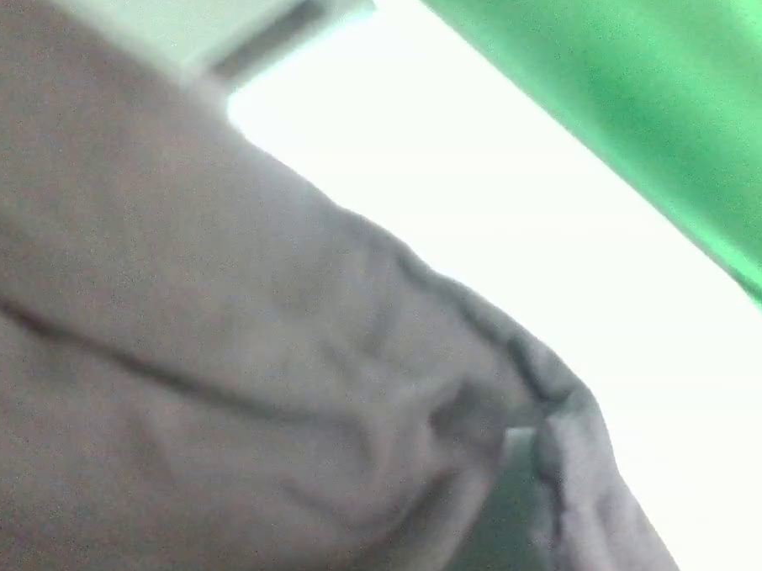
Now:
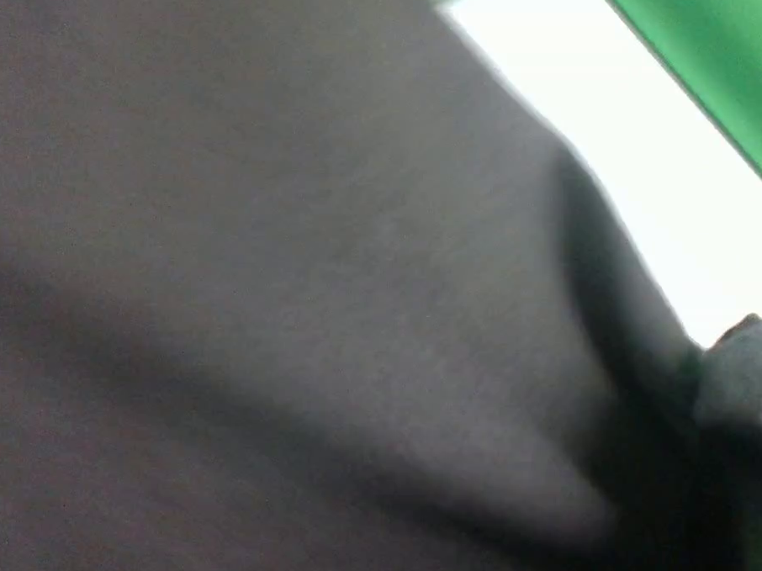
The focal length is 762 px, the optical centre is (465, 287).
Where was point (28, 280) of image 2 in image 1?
out of view
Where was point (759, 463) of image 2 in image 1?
on the gripper
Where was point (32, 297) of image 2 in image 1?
out of view
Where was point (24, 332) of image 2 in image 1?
out of view
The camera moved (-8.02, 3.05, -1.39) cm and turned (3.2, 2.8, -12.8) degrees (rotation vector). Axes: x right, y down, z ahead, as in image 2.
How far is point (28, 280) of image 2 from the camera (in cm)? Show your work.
In image 1: out of view, so can't triangulate
Depth ≈ 14.8 cm
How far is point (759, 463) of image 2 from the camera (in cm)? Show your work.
In image 1: it moves with the camera, so can't triangulate
Depth ≈ 10.4 cm
